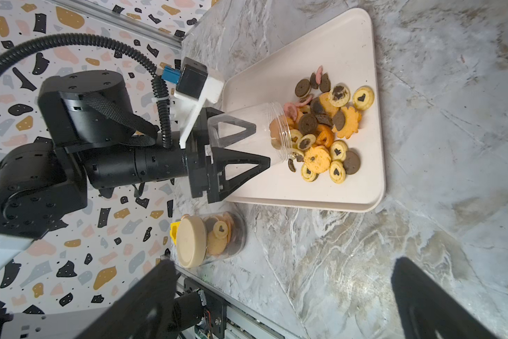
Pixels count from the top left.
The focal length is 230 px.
wrist camera: gripper needs up or down to point at the tray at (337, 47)?
Go up to aim at the tray.
Check: the beige lid lies to the left of the end effector? True or false?
True
How far must you still advance to be level with the beige lid?
Looks like 9.2 in.
Side of the tray with respect to the end effector: left or right?
From what I can see, right.
Report the distance the tray lies ahead of the fingertips along the gripper's heading.
12.6 in or so.
